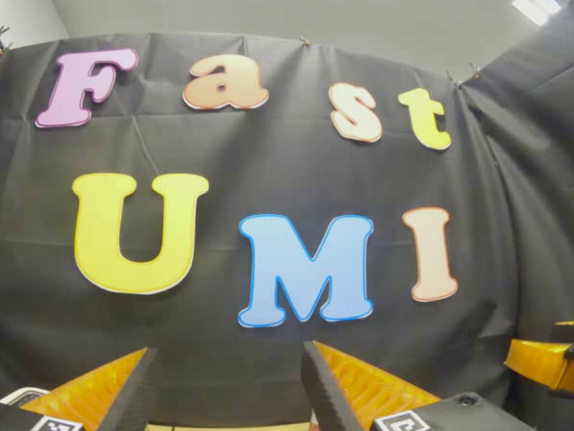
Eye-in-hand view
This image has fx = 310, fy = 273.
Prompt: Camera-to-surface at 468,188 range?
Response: 0.98 metres

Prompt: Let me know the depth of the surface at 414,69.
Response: 1.16 metres

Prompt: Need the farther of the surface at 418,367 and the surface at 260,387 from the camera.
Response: The surface at 418,367

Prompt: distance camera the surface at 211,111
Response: 0.81 metres

